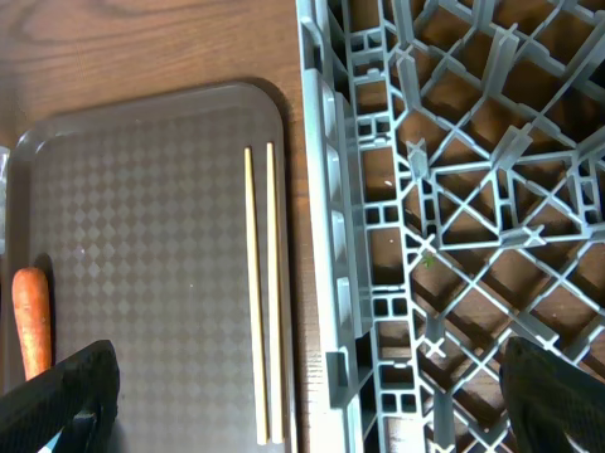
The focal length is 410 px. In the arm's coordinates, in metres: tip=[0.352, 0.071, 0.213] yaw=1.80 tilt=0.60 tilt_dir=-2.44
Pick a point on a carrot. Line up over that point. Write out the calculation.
Carrot: at (30, 285)
Where the gripper would land: (401, 302)
Error right in the image ≈ -0.338 m
Error up in the image ≈ 0.005 m
Image right, in the arm's axes = (cos(yaw), sin(yaw)) = (cos(1.80), sin(1.80)) = (-0.227, 0.974)
Image up, in the arm's axes = (-sin(yaw), cos(yaw)) = (-0.974, -0.227)
Move = error right × image right + error up × image up = -0.338 × (-0.227, 0.974) + 0.005 × (-0.974, -0.227) = (0.072, -0.330) m
New position = tip + move = (0.352, 0.071) + (0.072, -0.330) = (0.424, -0.259) m
Distance to move = √(0.072² + (-0.330)²) = 0.338 m
Lined up already (within 0.02 m)? 0.338 ≥ 0.02, so no
